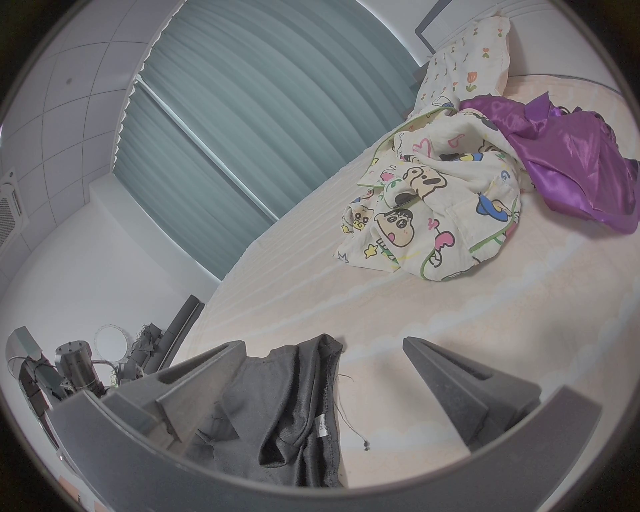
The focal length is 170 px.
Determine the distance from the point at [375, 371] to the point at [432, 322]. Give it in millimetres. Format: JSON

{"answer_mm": 64}

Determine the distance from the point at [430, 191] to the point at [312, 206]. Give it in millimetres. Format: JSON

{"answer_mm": 717}

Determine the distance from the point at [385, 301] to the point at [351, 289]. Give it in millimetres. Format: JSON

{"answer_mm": 58}

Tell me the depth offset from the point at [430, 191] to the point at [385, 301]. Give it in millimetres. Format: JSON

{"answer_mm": 48}

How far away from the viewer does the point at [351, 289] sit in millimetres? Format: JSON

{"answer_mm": 223}

